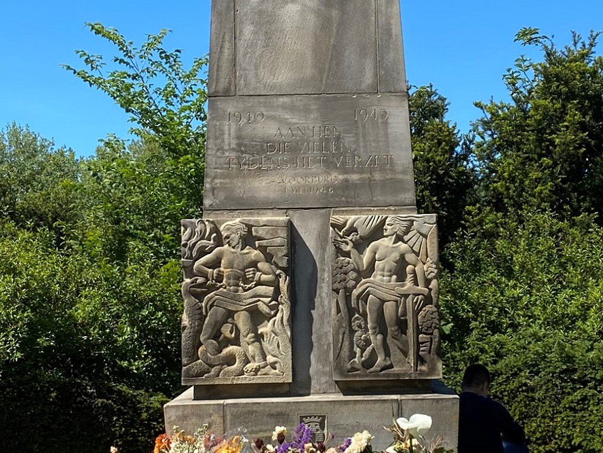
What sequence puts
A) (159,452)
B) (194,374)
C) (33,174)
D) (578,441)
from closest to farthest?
(159,452) < (194,374) < (578,441) < (33,174)

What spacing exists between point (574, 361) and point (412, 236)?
16.0 feet

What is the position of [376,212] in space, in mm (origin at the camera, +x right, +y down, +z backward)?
(597, -109, -6413)

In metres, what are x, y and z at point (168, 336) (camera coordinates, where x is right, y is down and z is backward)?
(-1.87, 1.54, -11.27)

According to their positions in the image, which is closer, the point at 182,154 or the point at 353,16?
the point at 353,16

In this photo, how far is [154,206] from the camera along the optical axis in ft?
44.6

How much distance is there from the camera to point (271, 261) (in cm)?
623

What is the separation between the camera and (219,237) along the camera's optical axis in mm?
6255

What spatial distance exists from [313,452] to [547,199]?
1572cm

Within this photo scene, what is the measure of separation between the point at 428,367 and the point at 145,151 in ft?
68.0

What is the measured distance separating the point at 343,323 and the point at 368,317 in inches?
7.8

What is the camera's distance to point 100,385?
9.96 meters

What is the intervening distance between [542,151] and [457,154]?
237 centimetres

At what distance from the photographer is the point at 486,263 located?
13343 mm

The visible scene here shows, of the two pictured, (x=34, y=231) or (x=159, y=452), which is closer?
(x=159, y=452)

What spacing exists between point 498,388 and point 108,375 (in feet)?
16.5

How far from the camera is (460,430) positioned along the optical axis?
622 cm

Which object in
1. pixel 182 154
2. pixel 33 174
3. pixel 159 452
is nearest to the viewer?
pixel 159 452

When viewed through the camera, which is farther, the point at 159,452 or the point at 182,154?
the point at 182,154

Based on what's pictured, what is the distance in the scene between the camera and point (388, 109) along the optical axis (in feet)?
21.5

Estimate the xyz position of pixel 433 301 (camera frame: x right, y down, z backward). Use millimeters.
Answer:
(1021, 576, -6179)

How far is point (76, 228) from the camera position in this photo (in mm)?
18480

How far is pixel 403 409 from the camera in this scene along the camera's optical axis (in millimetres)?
6092
